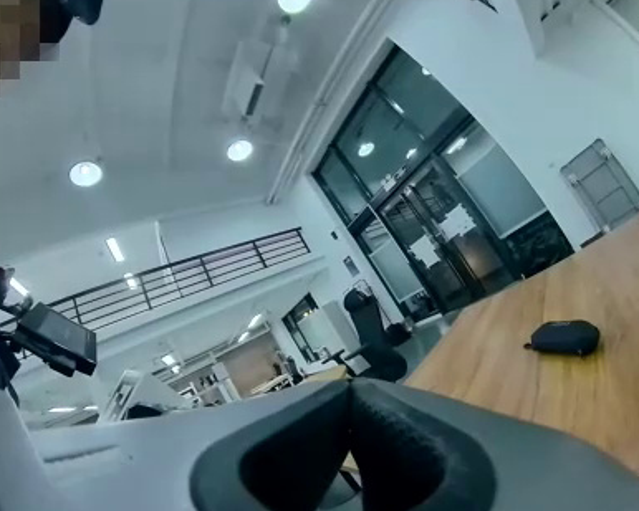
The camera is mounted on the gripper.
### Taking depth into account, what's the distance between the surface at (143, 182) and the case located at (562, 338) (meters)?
5.19 meters.

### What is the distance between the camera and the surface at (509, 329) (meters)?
0.56 meters.

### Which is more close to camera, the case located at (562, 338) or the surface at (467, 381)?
The case located at (562, 338).

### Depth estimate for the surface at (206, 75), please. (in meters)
3.09 meters.

